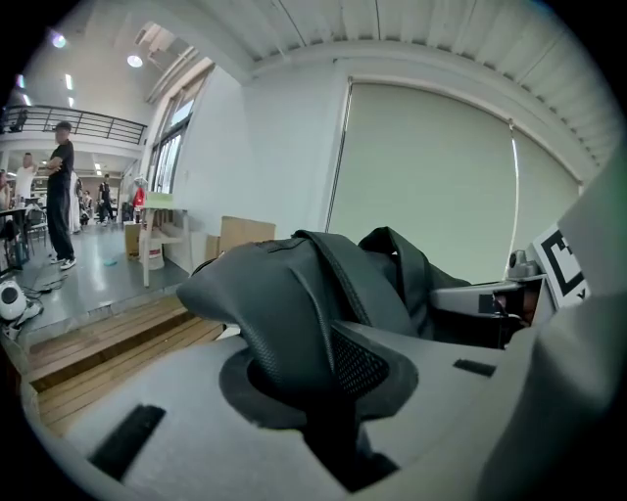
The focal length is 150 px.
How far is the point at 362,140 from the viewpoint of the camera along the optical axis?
103.4cm

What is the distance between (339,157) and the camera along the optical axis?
111.1 centimetres

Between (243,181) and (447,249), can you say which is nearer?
(447,249)

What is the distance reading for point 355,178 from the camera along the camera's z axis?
3.626 ft

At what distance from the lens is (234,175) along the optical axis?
1.227 m

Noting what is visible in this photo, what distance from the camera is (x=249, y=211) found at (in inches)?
47.87

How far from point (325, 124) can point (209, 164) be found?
52.94 inches

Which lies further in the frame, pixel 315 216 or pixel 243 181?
pixel 243 181

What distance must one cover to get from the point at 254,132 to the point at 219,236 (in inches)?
41.87

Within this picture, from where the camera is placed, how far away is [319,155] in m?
0.966

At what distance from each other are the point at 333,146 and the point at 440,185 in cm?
89.1

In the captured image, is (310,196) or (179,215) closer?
(310,196)

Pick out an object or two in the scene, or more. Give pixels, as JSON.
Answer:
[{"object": "backpack", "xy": [293, 322]}]

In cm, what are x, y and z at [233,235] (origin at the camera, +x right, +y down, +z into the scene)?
(-73.2, -13.5, 125.7)

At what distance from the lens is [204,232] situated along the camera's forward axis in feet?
4.735

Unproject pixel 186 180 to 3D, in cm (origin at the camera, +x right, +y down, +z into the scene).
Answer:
(-169.7, -93.4, 150.8)

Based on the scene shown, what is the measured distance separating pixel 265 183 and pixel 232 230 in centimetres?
51.9

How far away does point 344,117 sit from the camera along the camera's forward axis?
1028 mm
